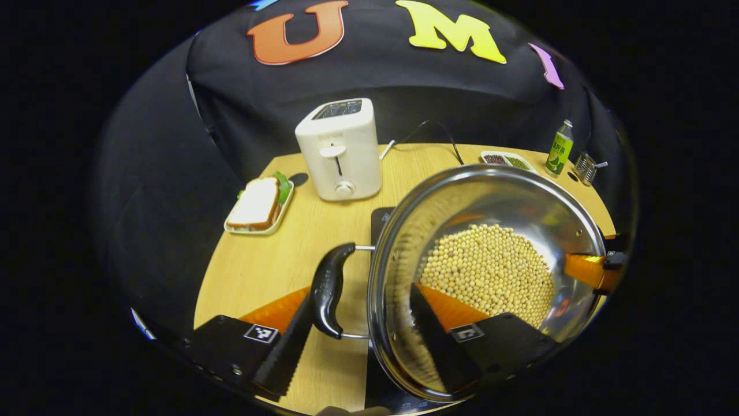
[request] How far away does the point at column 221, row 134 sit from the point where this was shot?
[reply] 41.9 centimetres.
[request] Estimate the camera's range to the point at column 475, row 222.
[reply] 18.8 centimetres.
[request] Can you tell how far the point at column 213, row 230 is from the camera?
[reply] 46.7 centimetres.
